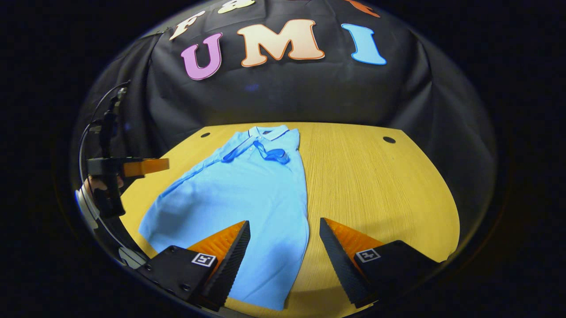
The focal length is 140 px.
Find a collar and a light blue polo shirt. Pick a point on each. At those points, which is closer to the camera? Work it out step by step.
Collar: at (256, 131), depth ~ 57.4 cm
Light blue polo shirt: at (244, 184), depth ~ 31.5 cm
Depths: 31.5 < 57.4
Closer to the camera: light blue polo shirt
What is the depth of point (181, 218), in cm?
22.7
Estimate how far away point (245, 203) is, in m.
0.264
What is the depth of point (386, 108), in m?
0.498
